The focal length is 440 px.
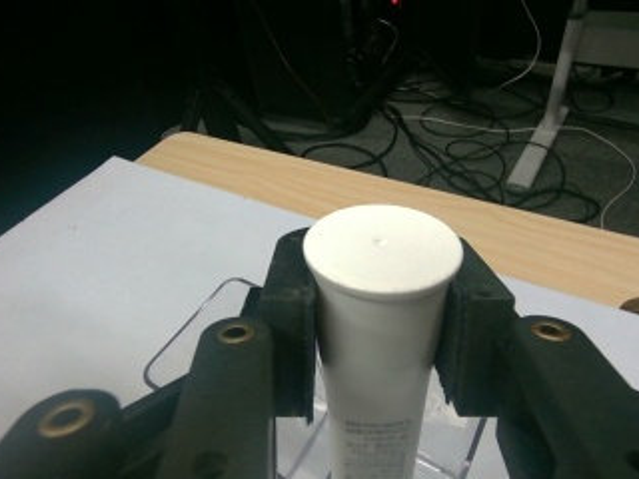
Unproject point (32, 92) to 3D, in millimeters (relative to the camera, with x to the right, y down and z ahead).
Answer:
(-508, -260, 777)

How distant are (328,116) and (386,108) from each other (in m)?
0.282

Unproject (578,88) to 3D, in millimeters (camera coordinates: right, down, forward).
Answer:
(1001, -584, 1642)

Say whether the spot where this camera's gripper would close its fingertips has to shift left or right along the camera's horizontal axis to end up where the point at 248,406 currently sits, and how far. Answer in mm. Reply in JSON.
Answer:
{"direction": "left", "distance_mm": 21}

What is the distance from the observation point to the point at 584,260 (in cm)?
33.3

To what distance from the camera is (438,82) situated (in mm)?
1822

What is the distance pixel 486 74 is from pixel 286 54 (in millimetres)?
821

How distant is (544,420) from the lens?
5.5 cm

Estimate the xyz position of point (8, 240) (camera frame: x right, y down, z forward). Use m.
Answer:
(-0.301, 0.001, 0.426)

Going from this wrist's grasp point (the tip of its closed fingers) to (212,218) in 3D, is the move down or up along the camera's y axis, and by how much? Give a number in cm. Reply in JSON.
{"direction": "up", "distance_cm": 2.6}

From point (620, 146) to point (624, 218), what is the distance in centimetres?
34.9

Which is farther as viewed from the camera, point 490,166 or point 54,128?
point 490,166

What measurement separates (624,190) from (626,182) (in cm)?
4.3

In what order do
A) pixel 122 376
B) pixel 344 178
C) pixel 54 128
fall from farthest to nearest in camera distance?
pixel 54 128 → pixel 344 178 → pixel 122 376

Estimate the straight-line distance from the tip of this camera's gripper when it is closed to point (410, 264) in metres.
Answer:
0.035

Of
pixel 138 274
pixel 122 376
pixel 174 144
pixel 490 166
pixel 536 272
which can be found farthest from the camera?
pixel 490 166

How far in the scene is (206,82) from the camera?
134.9 cm

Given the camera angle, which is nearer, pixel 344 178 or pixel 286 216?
pixel 286 216

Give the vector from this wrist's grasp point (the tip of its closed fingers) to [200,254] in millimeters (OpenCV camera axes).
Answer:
(-113, 6, 262)

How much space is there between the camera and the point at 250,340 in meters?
0.069

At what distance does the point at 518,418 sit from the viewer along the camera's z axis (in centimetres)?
6.5

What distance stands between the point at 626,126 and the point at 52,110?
1.667 meters

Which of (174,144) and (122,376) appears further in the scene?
(174,144)

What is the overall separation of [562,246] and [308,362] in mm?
335

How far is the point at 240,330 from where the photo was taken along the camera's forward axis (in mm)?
72

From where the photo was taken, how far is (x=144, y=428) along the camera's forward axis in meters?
0.063

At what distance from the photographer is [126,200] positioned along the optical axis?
1.466 ft
